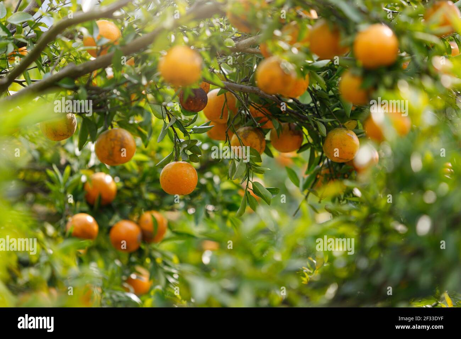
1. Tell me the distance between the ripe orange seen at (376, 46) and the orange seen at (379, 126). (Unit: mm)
My estimate is 125 mm.
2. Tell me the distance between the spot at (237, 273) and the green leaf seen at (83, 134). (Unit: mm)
My estimate is 486 mm.
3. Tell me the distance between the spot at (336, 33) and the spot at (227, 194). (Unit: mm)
My estimate is 917 mm.
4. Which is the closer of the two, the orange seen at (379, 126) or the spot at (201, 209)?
The orange seen at (379, 126), it seems.
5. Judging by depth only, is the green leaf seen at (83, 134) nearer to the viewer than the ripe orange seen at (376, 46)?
No.
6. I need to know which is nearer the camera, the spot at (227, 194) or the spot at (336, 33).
Going with the spot at (336, 33).
